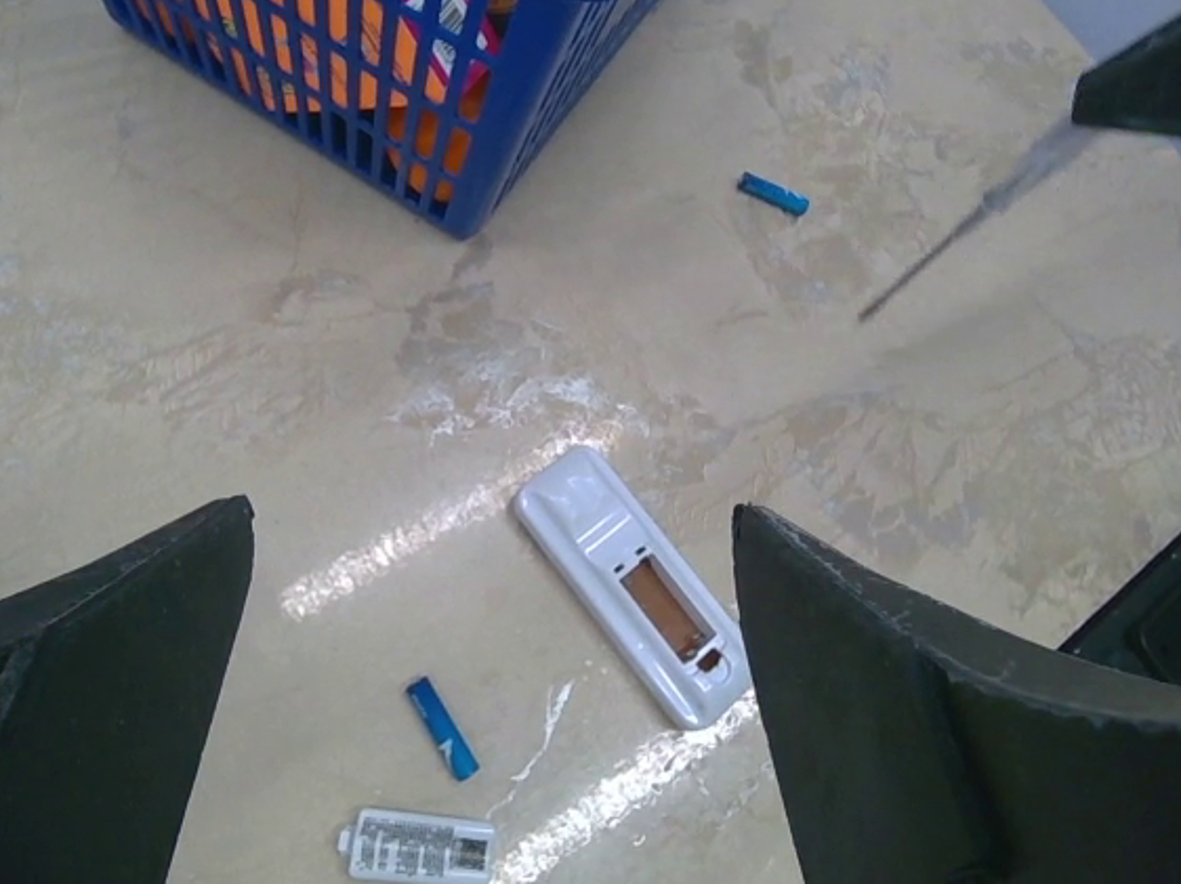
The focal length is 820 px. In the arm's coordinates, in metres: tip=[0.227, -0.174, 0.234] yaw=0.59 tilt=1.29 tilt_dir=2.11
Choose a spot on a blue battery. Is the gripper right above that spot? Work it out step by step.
Blue battery: at (444, 731)
Where the gripper would land: (405, 663)
Gap right in the picture ~ 0.017 m
Gap up in the picture ~ -0.026 m
Picture right, in the arm's axes = (cos(yaw), sin(yaw)) = (cos(0.59), sin(0.59)) = (0.831, 0.556)
Picture up, in the arm's axes = (-sin(yaw), cos(yaw)) = (-0.556, 0.831)
Move = gap right * picture right + gap up * picture up = 0.017 * (0.831, 0.556) + (-0.026) * (-0.556, 0.831) = (0.029, -0.012) m
New position = tip + move = (0.227, -0.174) + (0.029, -0.012) = (0.256, -0.186) m
Length of the move = sqrt(0.029**2 + (-0.012)**2) = 0.031 m
Lined up (within 0.02 m)? 0.031 >= 0.02, so no
